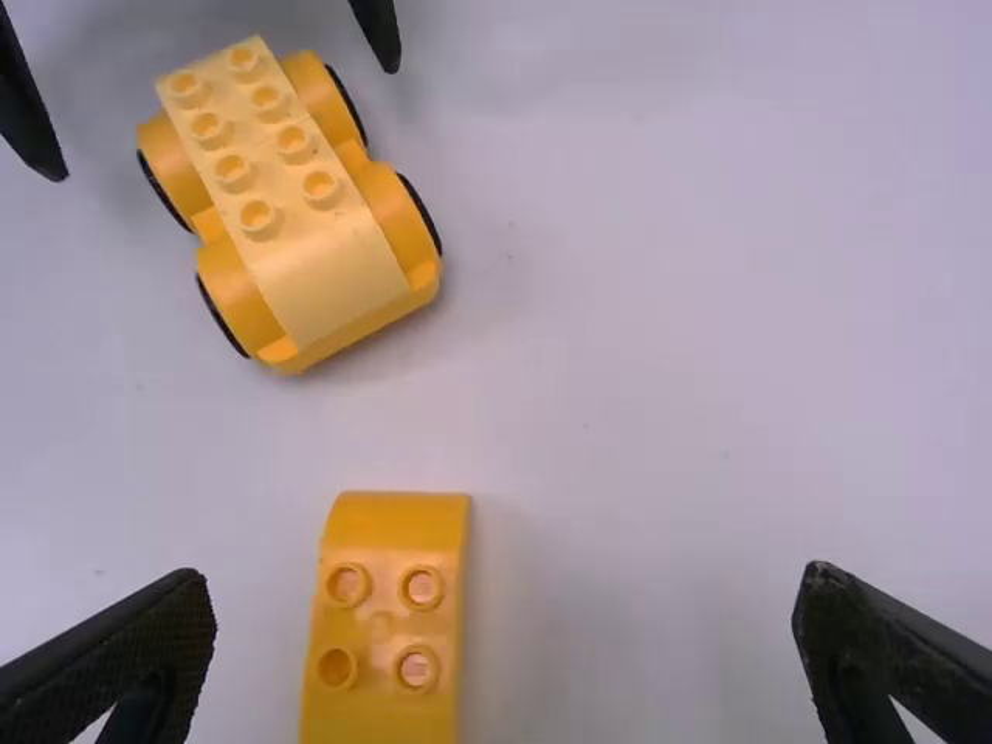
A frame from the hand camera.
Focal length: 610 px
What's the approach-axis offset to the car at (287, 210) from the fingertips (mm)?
77 millimeters
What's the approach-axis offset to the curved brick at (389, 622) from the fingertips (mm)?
20 millimeters
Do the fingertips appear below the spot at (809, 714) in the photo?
no
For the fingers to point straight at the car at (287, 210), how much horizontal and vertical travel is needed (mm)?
left by 51 millimeters, up by 46 millimeters
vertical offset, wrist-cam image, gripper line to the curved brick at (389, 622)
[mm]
down by 27 millimeters
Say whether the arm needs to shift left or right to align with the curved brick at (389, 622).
left
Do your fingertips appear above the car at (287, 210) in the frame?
no
